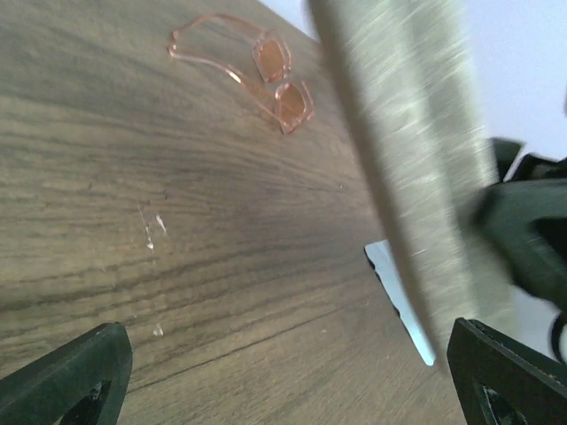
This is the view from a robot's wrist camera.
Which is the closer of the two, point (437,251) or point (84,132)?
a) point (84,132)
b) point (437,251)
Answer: b)
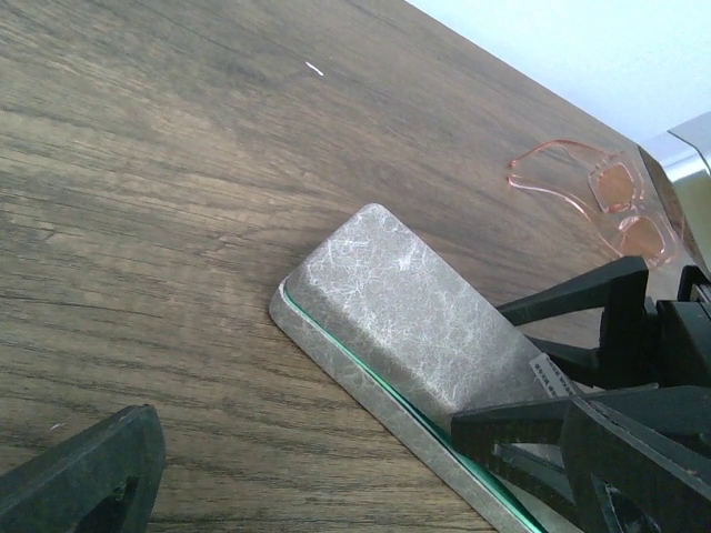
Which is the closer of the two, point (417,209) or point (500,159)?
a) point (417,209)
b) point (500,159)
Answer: a)
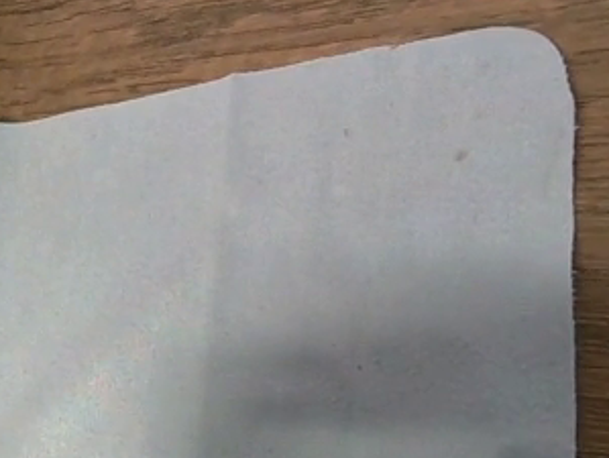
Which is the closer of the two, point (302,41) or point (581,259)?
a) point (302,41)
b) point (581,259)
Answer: b)
